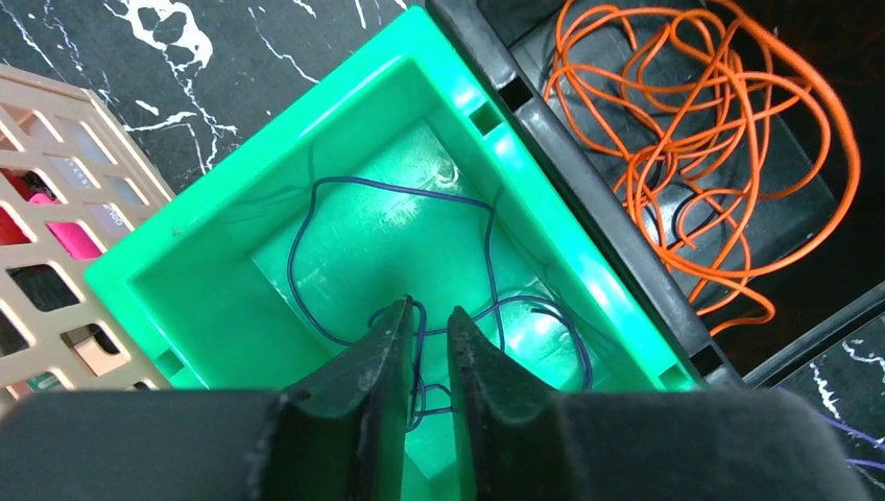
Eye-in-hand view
The green bin @ <178, 293> — left of the gripper or not?
Yes.
Left or right of the claw is the black bin @ <584, 199>?
Right.
Find the distance between the black bin @ <584, 199> and the camera.
4.7 inches.
